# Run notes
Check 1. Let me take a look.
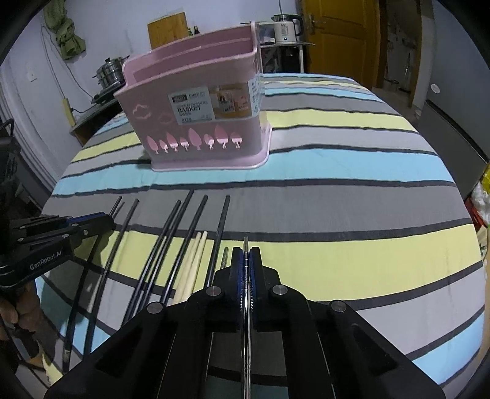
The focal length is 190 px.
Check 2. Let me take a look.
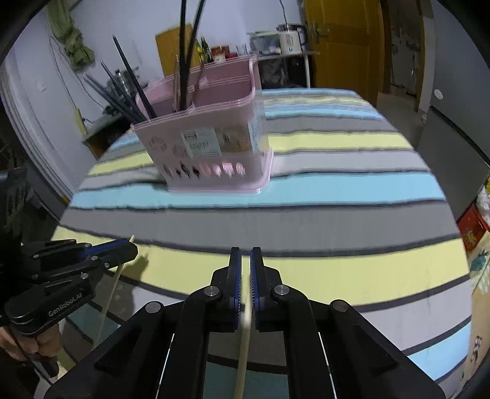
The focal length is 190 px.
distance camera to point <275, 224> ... 19 centimetres
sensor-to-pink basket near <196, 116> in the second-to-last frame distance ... 15 centimetres
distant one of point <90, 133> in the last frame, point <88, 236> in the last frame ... point <90, 133> in the last frame
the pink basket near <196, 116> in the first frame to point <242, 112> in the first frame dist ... 4 centimetres
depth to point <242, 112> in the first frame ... 14 centimetres
